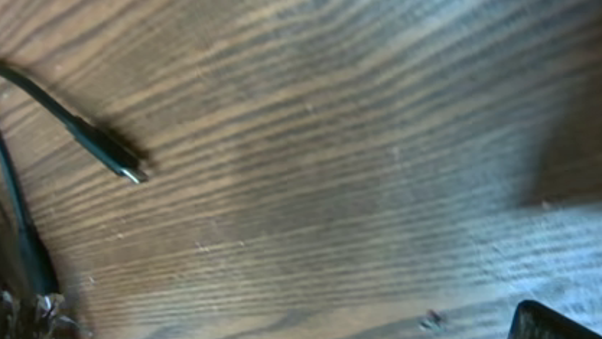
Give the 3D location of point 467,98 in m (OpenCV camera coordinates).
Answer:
(0.039, -0.017, 0.112)

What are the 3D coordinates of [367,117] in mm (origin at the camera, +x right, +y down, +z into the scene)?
(17, -14, 125)

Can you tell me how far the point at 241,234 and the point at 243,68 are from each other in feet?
0.195

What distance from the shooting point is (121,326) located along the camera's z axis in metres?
0.226

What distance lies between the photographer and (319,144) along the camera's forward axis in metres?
0.134

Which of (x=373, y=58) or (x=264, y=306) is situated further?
(x=264, y=306)

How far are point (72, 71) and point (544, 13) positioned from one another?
0.151 meters

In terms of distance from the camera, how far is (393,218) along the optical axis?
13.4 centimetres

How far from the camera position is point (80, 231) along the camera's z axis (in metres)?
0.208

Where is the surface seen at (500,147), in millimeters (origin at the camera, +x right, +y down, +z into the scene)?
(47, -5, 113)

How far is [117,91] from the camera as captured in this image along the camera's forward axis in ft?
0.528

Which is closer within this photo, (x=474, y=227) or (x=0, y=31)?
(x=474, y=227)

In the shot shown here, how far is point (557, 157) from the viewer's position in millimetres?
109

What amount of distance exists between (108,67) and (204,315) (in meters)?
0.105

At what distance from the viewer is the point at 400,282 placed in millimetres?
143

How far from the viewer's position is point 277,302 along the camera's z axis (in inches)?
6.69

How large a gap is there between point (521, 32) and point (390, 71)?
0.030m

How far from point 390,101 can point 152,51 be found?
7.8cm

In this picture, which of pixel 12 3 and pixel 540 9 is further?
pixel 12 3

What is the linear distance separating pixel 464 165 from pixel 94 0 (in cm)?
12.5

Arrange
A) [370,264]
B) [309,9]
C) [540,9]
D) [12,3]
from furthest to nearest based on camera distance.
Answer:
[12,3], [370,264], [309,9], [540,9]

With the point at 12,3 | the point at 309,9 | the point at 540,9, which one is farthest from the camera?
the point at 12,3

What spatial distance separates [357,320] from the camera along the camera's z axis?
0.157 meters
